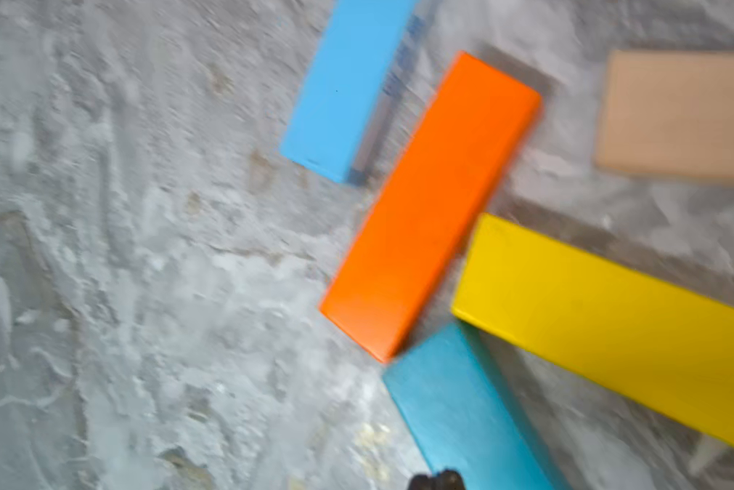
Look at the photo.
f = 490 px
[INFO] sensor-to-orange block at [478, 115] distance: 146 mm
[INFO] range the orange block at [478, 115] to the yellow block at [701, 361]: 86 mm
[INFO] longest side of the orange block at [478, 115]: 88 mm
